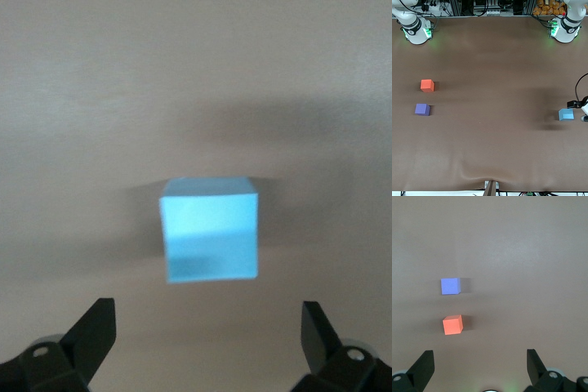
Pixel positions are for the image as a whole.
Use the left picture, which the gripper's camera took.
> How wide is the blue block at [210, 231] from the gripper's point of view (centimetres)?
6.3 cm
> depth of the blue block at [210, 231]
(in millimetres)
209 mm
